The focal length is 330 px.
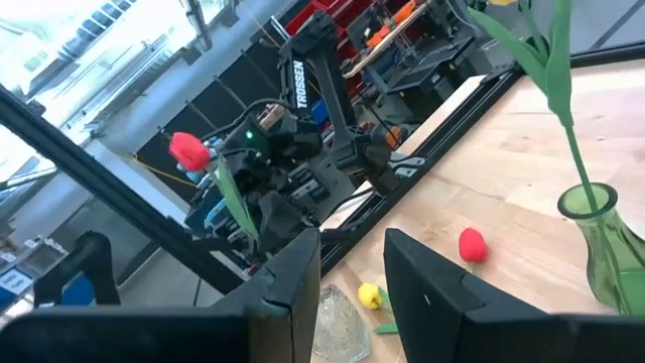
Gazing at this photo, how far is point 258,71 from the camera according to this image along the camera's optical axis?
4184 millimetres

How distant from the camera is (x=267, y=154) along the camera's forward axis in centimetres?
50.2

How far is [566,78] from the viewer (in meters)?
0.22

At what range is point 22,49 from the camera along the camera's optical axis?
295.3 cm

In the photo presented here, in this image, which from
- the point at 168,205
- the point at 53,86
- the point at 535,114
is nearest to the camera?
the point at 535,114

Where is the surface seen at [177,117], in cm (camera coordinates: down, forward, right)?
(-84.4, 415.1, -189.6)

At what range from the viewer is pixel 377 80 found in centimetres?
321.9

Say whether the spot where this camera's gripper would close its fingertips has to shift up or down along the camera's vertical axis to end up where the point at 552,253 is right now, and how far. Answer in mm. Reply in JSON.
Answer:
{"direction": "down", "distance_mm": 61}

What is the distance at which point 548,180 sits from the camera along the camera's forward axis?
1.433ft

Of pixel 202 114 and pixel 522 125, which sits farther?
pixel 202 114

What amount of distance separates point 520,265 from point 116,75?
4.50 meters

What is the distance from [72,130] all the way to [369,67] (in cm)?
370.1

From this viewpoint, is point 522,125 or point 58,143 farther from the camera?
point 522,125

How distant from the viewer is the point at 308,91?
0.60m

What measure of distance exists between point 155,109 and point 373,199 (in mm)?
4217

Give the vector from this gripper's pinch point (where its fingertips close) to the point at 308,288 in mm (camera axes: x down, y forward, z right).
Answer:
(5, -36, -14)

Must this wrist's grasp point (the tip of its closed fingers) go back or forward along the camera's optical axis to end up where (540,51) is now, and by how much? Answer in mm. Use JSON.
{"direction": "forward", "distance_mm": 114}

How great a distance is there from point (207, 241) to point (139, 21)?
3897 mm

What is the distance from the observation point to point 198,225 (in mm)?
2480

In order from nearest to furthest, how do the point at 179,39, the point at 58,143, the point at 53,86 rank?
1. the point at 58,143
2. the point at 53,86
3. the point at 179,39

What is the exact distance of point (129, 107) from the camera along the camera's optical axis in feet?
13.35

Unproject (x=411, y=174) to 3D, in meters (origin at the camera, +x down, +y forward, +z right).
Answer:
(-0.016, 0.659, 0.176)

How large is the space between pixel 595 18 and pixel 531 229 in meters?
2.65

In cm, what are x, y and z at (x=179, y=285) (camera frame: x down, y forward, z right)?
(131.8, 412.8, -186.2)

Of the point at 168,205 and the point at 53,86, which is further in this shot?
the point at 168,205

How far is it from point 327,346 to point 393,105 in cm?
265.2

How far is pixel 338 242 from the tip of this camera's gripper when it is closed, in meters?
0.56
